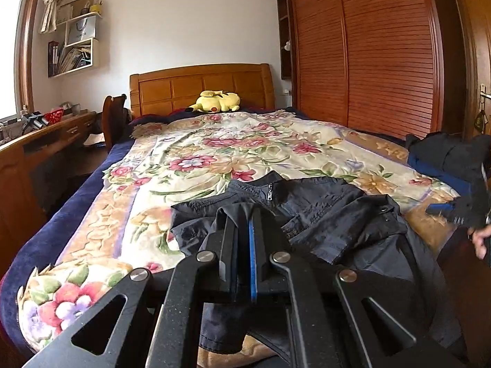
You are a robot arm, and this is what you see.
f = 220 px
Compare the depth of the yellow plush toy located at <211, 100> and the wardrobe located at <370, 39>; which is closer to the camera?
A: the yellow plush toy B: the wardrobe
B: the wardrobe
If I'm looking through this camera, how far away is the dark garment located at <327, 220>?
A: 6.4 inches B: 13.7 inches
B: 13.7 inches
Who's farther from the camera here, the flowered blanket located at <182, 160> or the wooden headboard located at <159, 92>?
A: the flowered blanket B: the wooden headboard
B: the wooden headboard
